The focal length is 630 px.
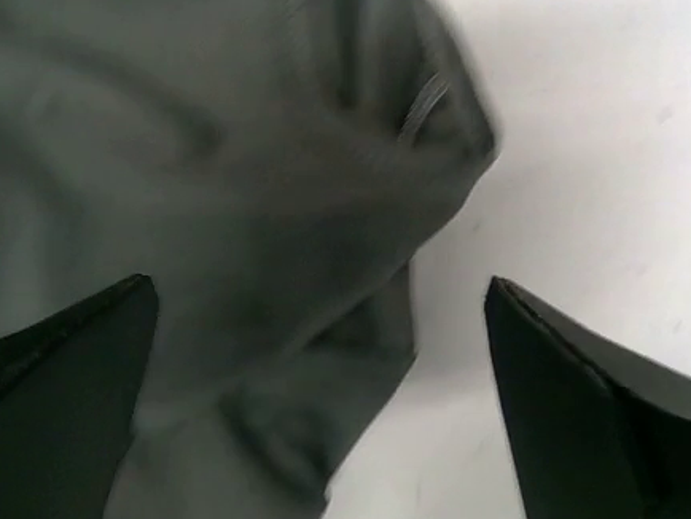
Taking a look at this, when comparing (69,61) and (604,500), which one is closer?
(604,500)

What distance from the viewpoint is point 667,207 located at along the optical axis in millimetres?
228

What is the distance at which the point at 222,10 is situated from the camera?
18.4 cm

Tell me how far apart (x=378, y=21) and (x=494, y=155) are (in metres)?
0.060

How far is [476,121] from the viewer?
20.6 cm

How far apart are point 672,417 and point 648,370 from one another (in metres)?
0.023

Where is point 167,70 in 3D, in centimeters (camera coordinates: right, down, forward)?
(-5.5, -5.8, 18.9)

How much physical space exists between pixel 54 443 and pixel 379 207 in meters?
0.131

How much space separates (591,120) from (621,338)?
0.302 ft

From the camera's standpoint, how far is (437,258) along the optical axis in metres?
0.227

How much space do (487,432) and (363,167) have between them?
129 millimetres

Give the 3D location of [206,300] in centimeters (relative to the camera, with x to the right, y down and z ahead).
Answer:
(-4.8, 1.4, 21.6)

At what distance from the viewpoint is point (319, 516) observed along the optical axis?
0.258m

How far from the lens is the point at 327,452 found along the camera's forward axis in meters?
0.254

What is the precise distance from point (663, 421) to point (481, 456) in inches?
8.15

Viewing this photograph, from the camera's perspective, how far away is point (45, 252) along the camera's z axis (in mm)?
205

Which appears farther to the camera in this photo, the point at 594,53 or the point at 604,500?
the point at 594,53

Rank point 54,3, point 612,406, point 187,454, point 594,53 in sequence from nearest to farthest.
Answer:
point 612,406
point 54,3
point 594,53
point 187,454

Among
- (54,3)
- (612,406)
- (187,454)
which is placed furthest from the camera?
(187,454)

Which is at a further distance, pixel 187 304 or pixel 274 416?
pixel 274 416

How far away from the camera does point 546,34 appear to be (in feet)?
0.649

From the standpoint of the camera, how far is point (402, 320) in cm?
23.1

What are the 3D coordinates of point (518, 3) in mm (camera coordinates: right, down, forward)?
(55, -81, 193)
